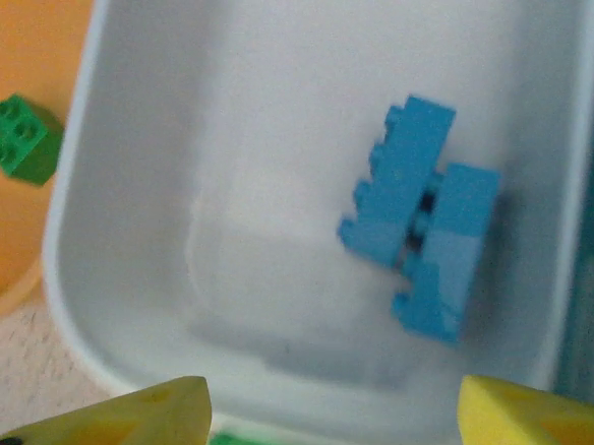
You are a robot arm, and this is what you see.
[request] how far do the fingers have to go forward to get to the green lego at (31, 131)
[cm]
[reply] 12.9 cm
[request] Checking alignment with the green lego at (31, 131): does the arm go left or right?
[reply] left
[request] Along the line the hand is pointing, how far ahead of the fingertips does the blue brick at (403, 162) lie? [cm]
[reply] 7.7 cm
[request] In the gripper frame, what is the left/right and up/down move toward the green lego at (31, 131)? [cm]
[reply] 14.7 cm left, then 3.8 cm up
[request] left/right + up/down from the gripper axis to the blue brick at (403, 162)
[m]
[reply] 0.026 m right, then 0.036 m up
